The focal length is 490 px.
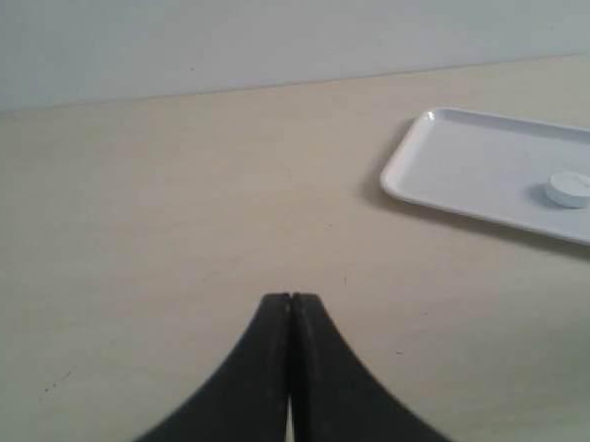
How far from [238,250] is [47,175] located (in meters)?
0.239

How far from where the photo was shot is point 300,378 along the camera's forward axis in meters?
0.091

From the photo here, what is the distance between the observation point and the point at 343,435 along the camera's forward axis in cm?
6.5

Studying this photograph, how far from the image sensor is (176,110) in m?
0.613

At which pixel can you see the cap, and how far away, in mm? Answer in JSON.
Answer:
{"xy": [571, 189], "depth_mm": 435}

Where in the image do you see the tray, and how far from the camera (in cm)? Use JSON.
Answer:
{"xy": [471, 166], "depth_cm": 48.3}

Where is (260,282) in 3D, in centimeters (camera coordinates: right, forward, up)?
(-2.6, 37.2, -4.6)

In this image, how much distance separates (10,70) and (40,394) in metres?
0.448

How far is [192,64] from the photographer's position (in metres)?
0.625

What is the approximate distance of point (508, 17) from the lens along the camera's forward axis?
2.168 ft

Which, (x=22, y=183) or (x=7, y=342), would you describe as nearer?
(x=7, y=342)

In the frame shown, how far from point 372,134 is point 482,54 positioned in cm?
26.8

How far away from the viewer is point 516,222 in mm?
402

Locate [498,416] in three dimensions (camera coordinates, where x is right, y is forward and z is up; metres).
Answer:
(0.114, 0.284, -0.109)

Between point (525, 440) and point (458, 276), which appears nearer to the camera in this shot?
point (525, 440)

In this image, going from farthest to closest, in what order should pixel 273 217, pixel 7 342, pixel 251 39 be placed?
pixel 251 39 → pixel 273 217 → pixel 7 342

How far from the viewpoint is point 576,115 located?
1.845 ft

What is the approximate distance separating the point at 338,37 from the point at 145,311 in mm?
447

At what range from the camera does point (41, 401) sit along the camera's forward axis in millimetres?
302
